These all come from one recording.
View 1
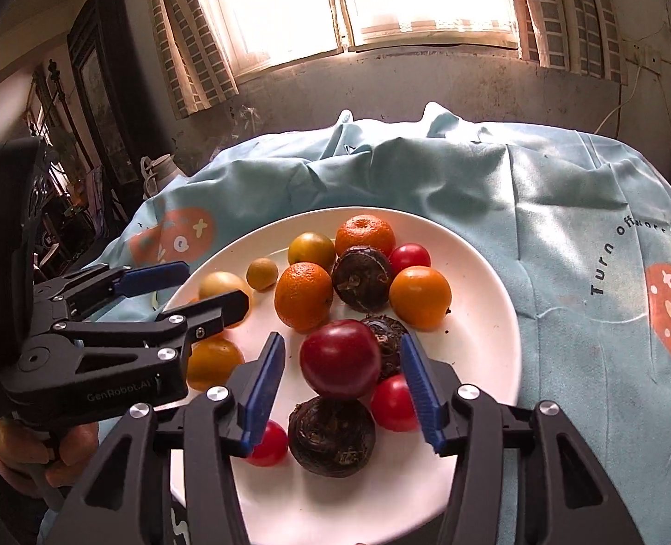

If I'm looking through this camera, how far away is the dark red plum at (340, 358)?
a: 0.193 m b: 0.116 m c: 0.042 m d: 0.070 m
b
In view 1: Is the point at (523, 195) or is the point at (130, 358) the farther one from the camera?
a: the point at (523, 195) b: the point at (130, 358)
a
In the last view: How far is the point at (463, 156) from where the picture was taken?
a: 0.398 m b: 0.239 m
b
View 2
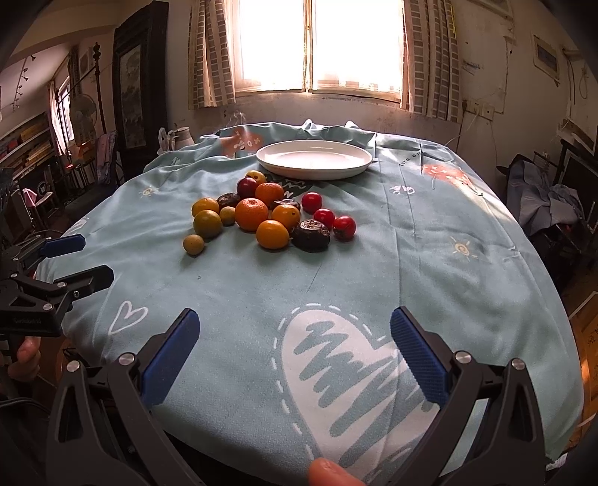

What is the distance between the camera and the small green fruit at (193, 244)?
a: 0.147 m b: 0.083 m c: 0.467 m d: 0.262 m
d
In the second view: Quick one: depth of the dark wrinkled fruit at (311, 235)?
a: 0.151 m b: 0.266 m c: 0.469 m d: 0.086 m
b
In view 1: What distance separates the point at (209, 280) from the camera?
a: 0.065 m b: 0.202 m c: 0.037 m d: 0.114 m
b
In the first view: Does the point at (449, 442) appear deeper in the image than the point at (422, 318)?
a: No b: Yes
a
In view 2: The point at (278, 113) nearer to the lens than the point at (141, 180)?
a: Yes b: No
b
